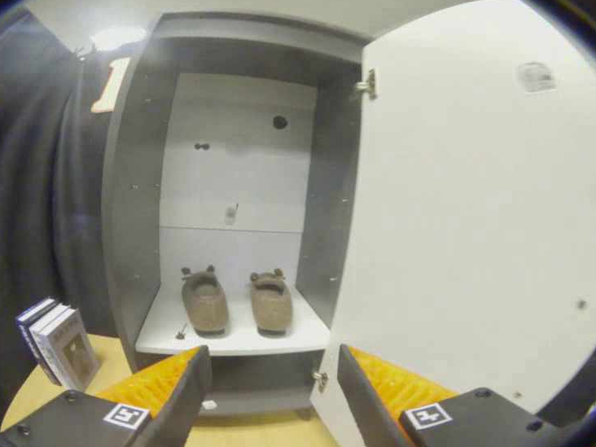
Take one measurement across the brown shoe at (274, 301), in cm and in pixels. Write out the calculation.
True size ≈ 7.0 cm
Opposite edges: (251, 305), (291, 299)
Apparent size = √((291 − 251)² + (305 − 299)²) = 40 px
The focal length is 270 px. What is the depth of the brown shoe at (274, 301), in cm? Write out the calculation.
Depth = focal length × true size ÷ apparent size = 270 × 7.0 ÷ 40 = 47.2 cm
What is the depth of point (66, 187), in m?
0.624
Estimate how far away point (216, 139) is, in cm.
57.1
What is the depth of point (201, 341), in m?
0.384
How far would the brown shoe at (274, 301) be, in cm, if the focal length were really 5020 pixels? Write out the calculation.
Depth = focal length × true size ÷ apparent size = 5020 × 7.0 ÷ 40 = 878.5 cm
